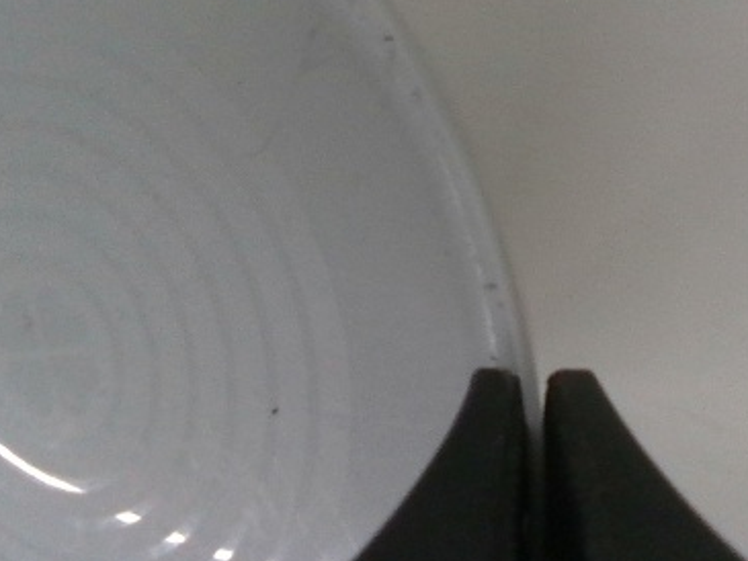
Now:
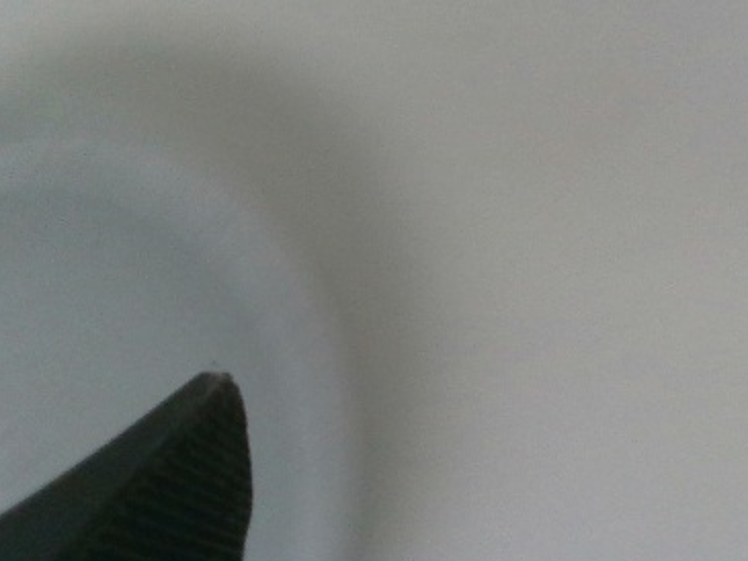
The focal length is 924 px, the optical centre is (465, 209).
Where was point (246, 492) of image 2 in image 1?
on the gripper
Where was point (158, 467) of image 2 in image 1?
on the gripper
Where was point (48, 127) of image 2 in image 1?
out of view
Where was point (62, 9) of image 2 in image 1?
out of view
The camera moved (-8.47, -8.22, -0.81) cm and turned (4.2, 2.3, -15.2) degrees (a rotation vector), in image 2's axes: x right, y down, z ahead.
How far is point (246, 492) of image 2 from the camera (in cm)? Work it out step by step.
Same point in image 1: it moves with the camera, so can't triangulate
Depth by eye ≈ 12.0 cm
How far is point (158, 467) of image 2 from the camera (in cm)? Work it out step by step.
Same point in image 1: it moves with the camera, so can't triangulate
Depth by eye ≈ 9.2 cm
